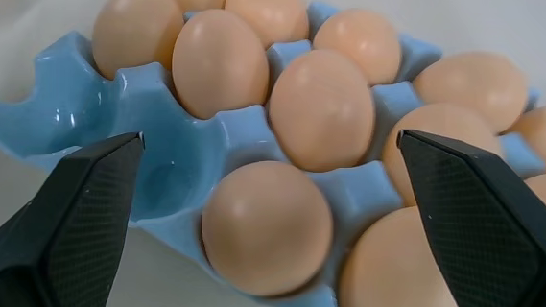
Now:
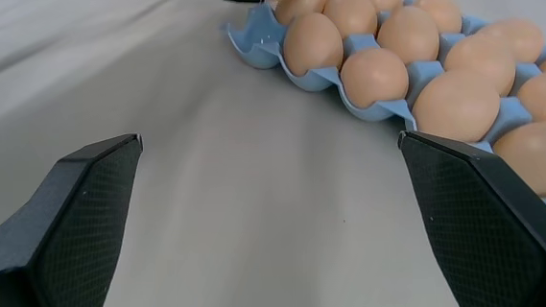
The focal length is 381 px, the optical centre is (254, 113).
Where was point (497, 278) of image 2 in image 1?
on the gripper
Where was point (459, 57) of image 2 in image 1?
hidden
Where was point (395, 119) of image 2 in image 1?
hidden
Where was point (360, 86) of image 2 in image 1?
[242, 262]
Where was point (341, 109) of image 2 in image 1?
hidden
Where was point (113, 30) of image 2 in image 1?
out of view
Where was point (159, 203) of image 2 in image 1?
out of view
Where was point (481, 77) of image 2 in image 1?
hidden
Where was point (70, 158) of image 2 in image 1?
on the gripper
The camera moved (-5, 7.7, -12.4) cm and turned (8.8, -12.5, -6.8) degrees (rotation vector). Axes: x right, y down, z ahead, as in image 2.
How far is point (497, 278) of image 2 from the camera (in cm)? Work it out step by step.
In image 1: it moves with the camera, so can't triangulate
Estimated depth ≈ 6.4 cm
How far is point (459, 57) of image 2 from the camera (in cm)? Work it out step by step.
In image 1: hidden, so can't triangulate
Estimated depth ≈ 24.0 cm
